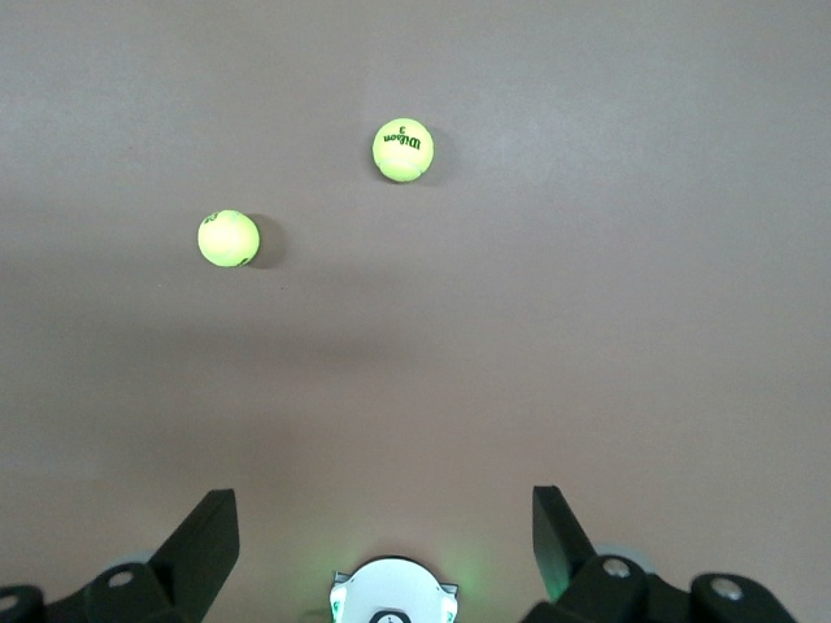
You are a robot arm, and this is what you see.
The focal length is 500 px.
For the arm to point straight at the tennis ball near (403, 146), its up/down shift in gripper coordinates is 20 cm up.
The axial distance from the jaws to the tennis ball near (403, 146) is 40 cm.
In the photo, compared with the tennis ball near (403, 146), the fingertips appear lower.
